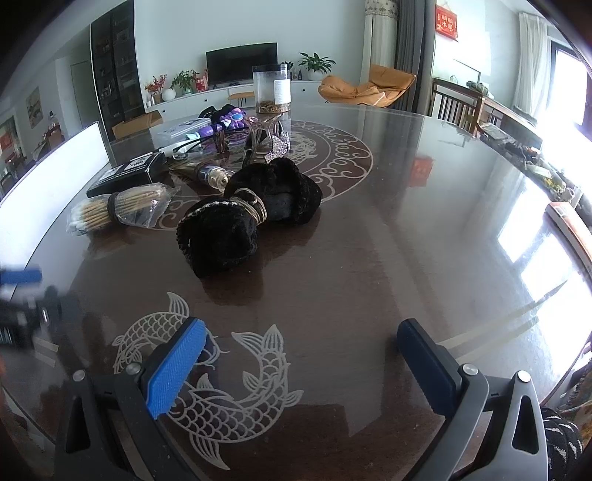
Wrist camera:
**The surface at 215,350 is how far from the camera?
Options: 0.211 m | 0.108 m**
0.108 m

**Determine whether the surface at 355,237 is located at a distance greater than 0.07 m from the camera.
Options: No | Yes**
Yes

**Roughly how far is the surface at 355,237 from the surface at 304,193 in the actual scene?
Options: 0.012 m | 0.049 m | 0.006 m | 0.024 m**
0.049 m

